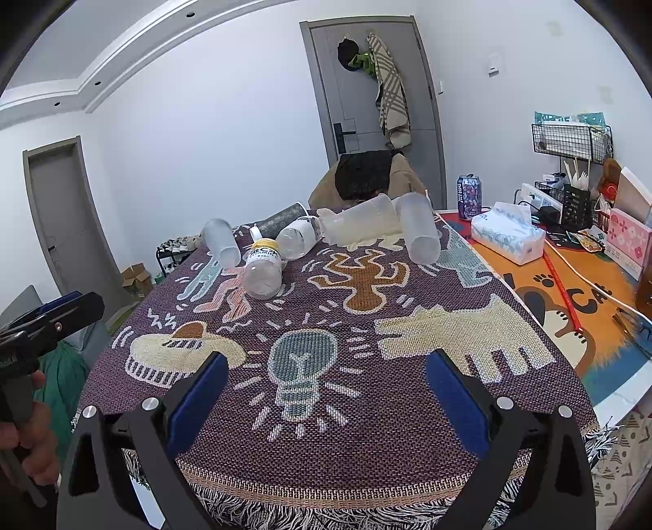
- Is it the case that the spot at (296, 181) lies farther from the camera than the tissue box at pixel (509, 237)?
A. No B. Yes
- B
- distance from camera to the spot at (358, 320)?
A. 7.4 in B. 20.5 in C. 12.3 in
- C
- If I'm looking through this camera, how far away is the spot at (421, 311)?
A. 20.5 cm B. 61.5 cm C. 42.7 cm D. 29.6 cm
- D
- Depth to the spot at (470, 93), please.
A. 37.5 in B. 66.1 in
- A
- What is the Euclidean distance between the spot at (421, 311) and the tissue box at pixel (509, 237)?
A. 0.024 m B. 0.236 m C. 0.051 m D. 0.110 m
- B
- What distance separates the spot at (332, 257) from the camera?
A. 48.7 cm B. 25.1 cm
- A
